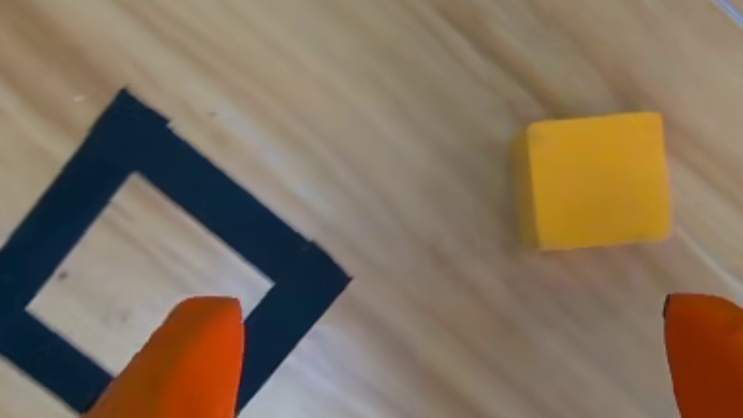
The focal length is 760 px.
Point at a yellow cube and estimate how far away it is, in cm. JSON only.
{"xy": [591, 175], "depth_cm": 22.5}
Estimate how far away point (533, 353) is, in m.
0.271
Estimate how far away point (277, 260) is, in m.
0.266
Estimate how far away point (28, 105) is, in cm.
25.9
